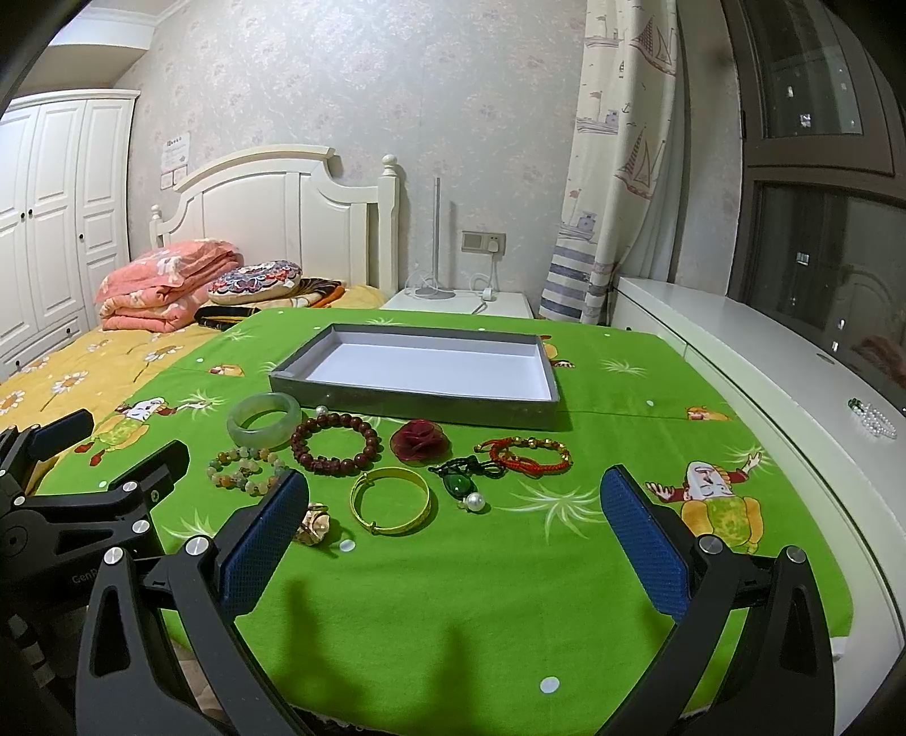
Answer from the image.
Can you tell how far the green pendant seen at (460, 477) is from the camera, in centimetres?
25.6 cm
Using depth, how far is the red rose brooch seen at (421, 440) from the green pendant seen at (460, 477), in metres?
0.044 m
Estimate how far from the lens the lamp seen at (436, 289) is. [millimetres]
1381 mm
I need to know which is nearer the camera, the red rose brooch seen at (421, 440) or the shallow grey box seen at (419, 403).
The red rose brooch
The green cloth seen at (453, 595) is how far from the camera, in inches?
6.9 in
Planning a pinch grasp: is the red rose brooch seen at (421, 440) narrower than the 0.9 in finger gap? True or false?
False
